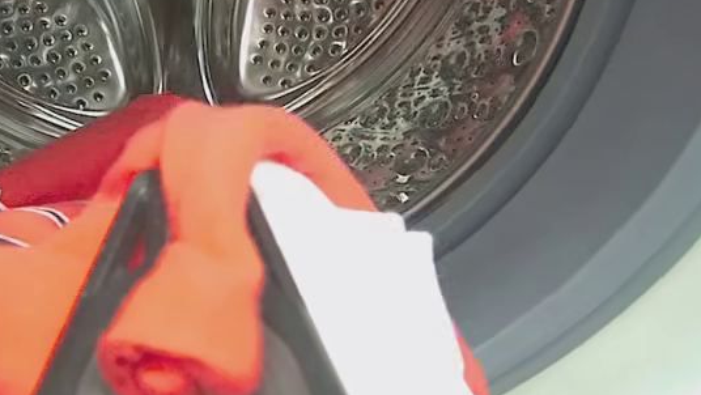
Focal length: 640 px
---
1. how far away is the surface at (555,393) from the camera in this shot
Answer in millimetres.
236 millimeters or so.
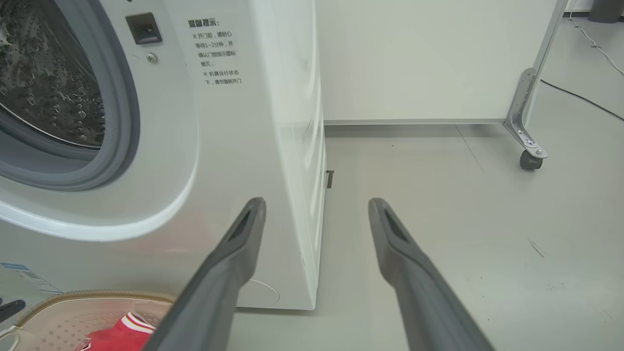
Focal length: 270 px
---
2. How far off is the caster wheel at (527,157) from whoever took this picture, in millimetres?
The camera is 712 millimeters from the caster wheel at (527,157).
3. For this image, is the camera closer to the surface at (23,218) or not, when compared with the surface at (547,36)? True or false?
true
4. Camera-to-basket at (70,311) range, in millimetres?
About 370 millimeters from the camera.
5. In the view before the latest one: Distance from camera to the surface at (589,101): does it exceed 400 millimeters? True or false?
false
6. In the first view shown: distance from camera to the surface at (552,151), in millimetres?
It's about 207 millimeters away.
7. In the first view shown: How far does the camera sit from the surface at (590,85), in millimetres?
Around 194 millimeters.
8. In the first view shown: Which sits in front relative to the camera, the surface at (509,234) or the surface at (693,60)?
The closer one is the surface at (693,60).
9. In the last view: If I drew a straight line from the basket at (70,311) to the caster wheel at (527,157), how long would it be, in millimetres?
Somewhere around 1035 millimeters.
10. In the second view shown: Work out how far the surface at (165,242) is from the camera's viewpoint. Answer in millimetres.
The depth is 328 millimeters.
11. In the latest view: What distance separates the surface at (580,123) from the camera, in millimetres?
Close to 904 millimeters.
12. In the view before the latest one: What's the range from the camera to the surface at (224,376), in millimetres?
It's 68 millimeters away.
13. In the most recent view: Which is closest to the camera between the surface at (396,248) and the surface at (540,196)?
The surface at (396,248) is the nearer one.
